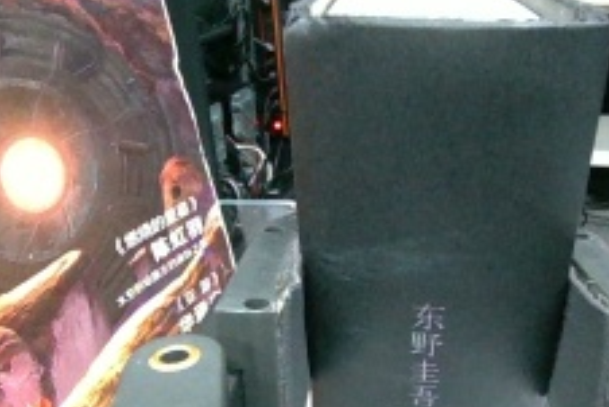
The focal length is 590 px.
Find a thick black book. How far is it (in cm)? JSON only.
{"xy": [448, 63], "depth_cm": 7.1}
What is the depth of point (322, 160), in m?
0.079
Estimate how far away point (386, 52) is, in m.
0.071
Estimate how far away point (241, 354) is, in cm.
7.6
